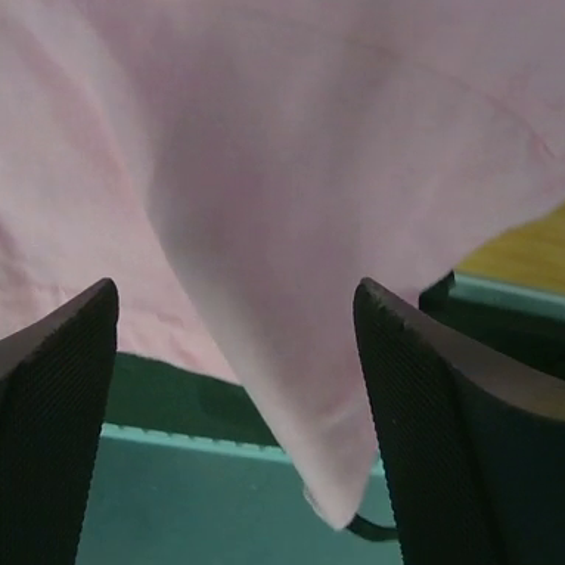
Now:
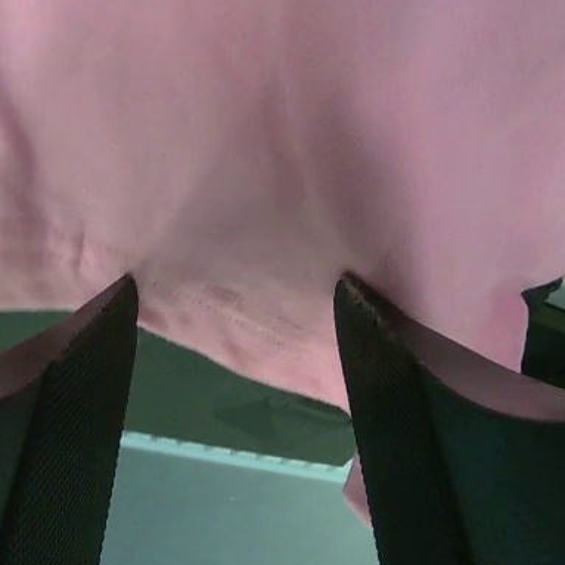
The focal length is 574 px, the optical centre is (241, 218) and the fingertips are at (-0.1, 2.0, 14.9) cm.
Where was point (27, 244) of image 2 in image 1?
[17, 294]
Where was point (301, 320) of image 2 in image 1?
[228, 330]
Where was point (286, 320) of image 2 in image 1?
[216, 332]
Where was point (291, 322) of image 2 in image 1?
[221, 332]
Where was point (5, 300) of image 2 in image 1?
[8, 333]
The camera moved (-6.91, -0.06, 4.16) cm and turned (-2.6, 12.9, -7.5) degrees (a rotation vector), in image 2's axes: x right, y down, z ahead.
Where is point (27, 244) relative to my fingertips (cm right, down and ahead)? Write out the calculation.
Same point in image 1: (17, 294)
Lens distortion: small
With the camera's turn undone = (17, 294) rotated by (2.6, -12.9, 7.5) degrees = (-155, 233)
Shift in x = -155 - 27 = -182 px
Pixels from centre = -155 - 241 = -396 px
Depth = (focal length × move right - pixels from centre × move ahead) / shift = (574 × (-6.91) - (-396) × 4.16) / (-182) = (-3966.34 - (-1647.36)) / (-182) = -2318.98 / (-182) = 12.7 cm
Right of the camera = (x - centre x) × depth / focal length = (27 - 241) × 12.7 / 574 = -4.7 cm
Down from the camera = (y - centre y) × depth / focal length = (244 - 218) × 12.7 / 574 = 0.6 cm
Offset = (right, down, depth) - fingertips = (-4.7, 0.6, 12.7) - (-0.1, 2.0, 14.9) = (-4.6, -1.4, -2.2) cm
Between the fingers? no
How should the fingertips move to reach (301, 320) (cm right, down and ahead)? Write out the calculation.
Same point in image 1: (228, 330)
Lens distortion: small
With the camera's turn undone = (228, 330) rotated by (2.6, -12.9, 7.5) degrees = (83, 295)
Shift in x = 83 - 301 = -218 px
Pixels from centre = 83 - 241 = -158 px
Depth = (focal length × move right - pixels from centre × move ahead) / shift = (574 × (-6.91) - (-158) × 4.16) / (-218) = (-3966.34 - (-657.28)) / (-218) = -3309.06 / (-218) = 15.2 cm
Right of the camera = (x - centre x) × depth / focal length = (301 - 241) × 15.2 / 574 = 1.6 cm
Down from the camera = (y - centre y) × depth / focal length = (320 - 218) × 15.2 / 574 = 2.7 cm
Offset = (right, down, depth) - fingertips = (1.6, 2.7, 15.2) - (-0.1, 2.0, 14.9) = (1.7, 0.7, 0.3) cm
Between the fingers? yes
